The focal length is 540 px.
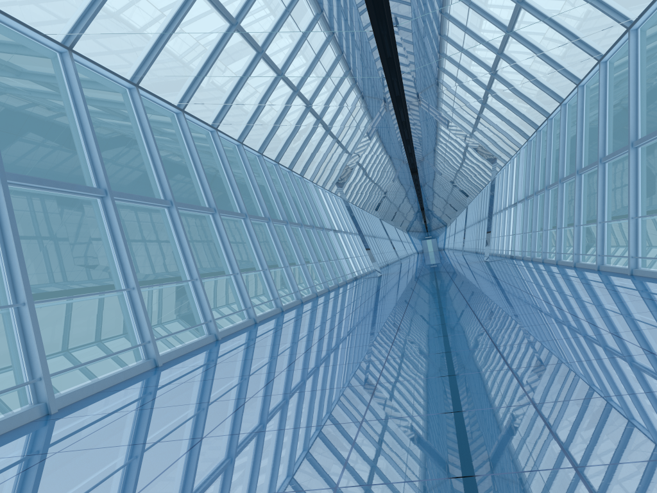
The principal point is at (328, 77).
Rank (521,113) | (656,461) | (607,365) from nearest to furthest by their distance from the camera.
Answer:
(656,461) < (607,365) < (521,113)

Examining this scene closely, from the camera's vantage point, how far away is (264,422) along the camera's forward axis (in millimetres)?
3564

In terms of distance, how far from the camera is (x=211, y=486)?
2.60 meters

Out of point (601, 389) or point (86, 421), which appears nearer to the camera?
point (601, 389)

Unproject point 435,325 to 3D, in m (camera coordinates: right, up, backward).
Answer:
(1.34, -3.12, -6.84)

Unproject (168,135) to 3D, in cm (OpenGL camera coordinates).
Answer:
(-1093, -396, -3710)

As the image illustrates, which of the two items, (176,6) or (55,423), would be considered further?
(176,6)

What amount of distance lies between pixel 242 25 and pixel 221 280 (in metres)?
23.9

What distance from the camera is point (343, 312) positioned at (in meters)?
10.0

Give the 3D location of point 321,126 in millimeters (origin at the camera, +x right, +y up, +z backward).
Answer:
(-172, -1144, -12689)

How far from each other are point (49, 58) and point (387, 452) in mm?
50063

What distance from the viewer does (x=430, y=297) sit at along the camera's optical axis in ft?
34.8

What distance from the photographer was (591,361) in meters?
3.95

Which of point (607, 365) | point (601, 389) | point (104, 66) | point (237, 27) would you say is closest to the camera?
point (601, 389)

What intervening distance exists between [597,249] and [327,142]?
270 inches

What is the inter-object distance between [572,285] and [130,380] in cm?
711

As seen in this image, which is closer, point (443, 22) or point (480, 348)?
point (480, 348)

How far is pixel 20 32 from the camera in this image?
24.4 feet

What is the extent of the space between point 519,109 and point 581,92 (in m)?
1.64

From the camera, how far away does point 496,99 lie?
12.8 metres

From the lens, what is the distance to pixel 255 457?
2914 millimetres

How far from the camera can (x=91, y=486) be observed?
2.82 m

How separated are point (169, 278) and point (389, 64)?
2729 cm
